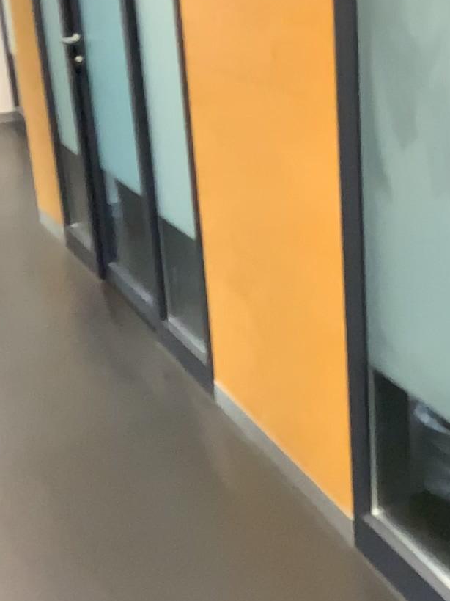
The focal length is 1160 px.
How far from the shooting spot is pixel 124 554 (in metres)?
2.88

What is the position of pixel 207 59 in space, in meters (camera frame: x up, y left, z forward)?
(0.65, 0.05, 3.21)

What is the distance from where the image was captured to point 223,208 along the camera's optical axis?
3356mm

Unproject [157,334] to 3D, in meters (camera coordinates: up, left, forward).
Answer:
(-0.13, 0.25, 4.34)

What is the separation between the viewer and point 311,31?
2639mm

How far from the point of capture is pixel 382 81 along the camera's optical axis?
237cm

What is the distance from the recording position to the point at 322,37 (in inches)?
101

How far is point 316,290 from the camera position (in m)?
2.78

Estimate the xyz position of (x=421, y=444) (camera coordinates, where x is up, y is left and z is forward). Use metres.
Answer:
(-0.33, -0.46, 2.66)

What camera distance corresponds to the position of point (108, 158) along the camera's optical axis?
16.0 ft

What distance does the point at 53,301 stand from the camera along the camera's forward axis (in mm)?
4870

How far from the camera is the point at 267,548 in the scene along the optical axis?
2.85m
